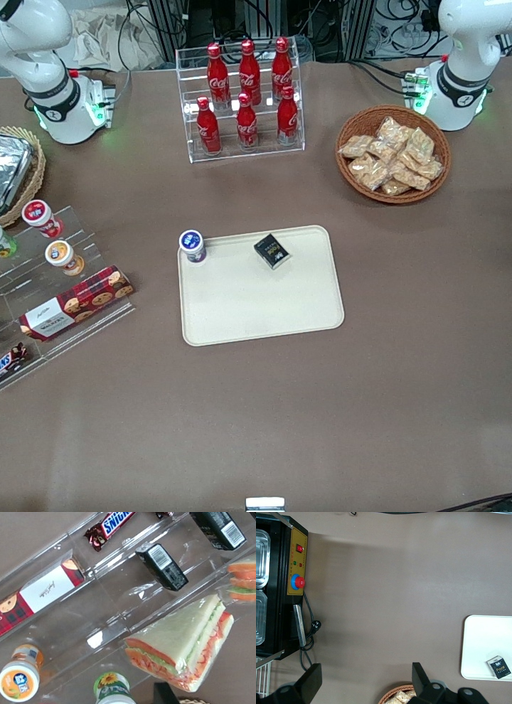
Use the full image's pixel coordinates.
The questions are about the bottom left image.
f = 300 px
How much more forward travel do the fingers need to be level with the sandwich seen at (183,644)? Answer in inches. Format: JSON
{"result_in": 6.7}
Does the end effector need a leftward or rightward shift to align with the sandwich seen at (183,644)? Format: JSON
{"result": "right"}
